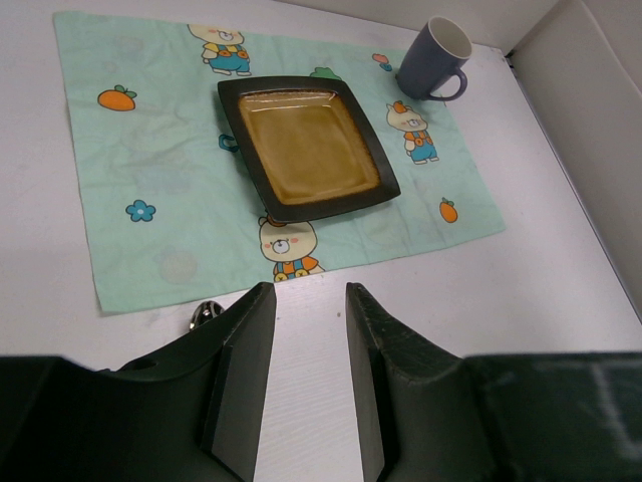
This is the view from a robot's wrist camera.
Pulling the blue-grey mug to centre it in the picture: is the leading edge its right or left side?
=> Left
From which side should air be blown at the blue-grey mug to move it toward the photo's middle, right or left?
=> Right
